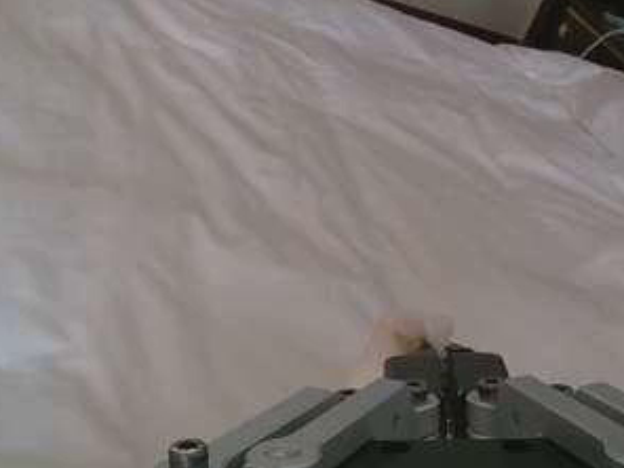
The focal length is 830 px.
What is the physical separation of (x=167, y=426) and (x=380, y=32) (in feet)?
3.52

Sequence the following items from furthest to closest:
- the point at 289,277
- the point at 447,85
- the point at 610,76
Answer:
the point at 610,76 > the point at 447,85 > the point at 289,277

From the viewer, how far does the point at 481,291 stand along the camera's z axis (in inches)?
34.54

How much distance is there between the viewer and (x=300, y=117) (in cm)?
108.7

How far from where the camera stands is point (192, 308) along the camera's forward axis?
702mm

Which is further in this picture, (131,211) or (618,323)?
(618,323)

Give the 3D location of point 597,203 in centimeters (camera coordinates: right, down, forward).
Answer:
(42.5, -4.5, 120.3)

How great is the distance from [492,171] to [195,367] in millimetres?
675

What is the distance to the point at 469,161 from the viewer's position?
1.18 meters

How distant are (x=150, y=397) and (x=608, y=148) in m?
1.07

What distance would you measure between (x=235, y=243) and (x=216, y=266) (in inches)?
1.68

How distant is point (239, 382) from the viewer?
0.66m

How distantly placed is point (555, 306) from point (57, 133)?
0.56 metres

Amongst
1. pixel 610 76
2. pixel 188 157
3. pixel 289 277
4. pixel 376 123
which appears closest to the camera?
pixel 289 277

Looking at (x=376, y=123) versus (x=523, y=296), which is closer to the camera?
(x=523, y=296)

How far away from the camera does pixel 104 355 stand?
24.91 inches

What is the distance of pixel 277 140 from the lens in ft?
3.29

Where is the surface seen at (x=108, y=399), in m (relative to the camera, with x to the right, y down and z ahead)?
(-0.140, 0.114, 0.603)

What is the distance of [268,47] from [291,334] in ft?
2.14

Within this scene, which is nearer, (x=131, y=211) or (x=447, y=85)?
(x=131, y=211)

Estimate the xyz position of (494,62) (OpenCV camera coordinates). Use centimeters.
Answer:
(38.5, -36.2, 170.9)

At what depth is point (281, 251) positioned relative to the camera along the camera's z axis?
31.37 inches

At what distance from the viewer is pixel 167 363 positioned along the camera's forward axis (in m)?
0.65
